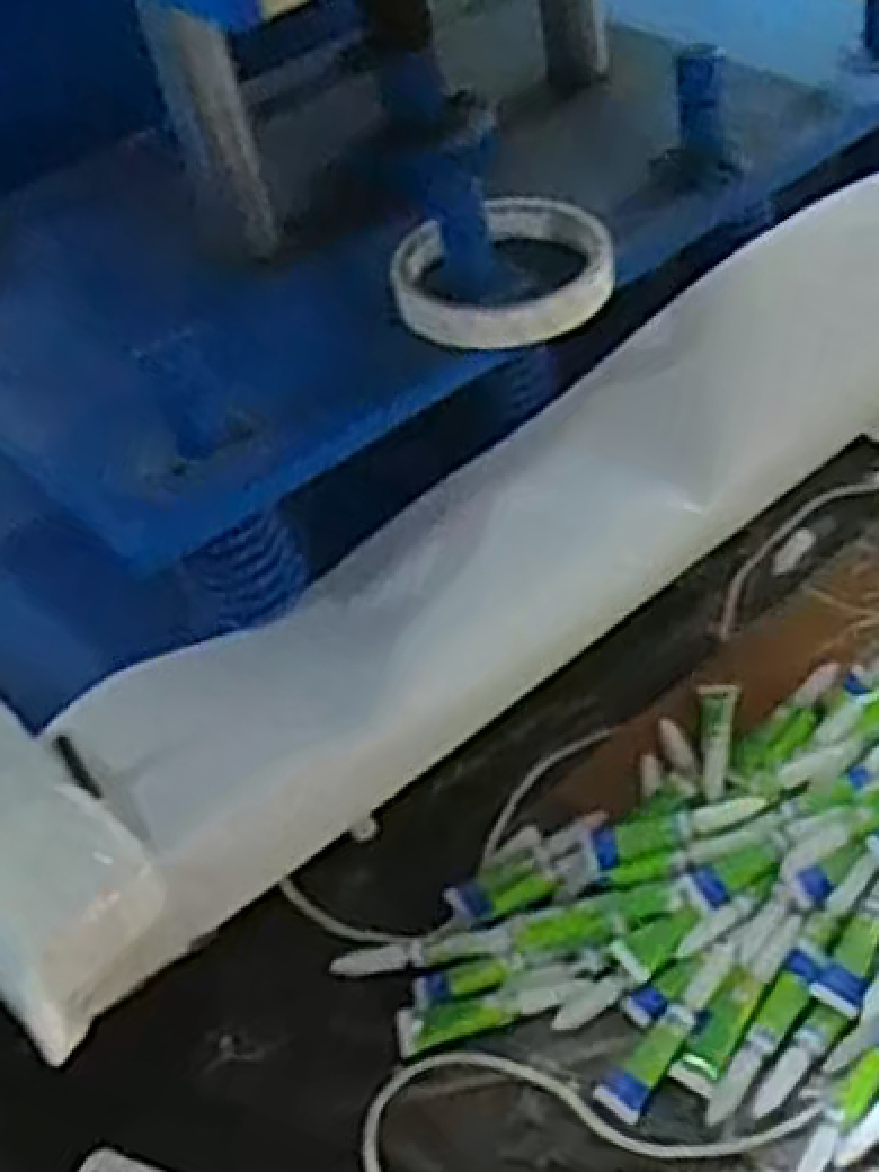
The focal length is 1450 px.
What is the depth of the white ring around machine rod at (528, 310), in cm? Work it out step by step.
Edges: (389, 273), (616, 273)
Actual span ~ 9.3 cm
Span in pixels = 616 - 389 = 227 px
Distance from the camera = focal length * actual span / span in pixels = 1450 * 9.3 / 227 = 59.4 cm
